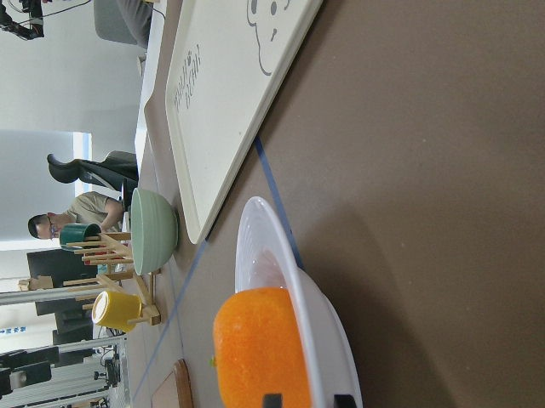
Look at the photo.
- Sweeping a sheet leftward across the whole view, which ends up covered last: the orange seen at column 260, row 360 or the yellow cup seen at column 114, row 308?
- The yellow cup.
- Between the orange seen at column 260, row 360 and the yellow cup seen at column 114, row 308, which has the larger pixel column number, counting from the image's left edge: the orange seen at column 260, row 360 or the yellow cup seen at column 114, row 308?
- The orange.
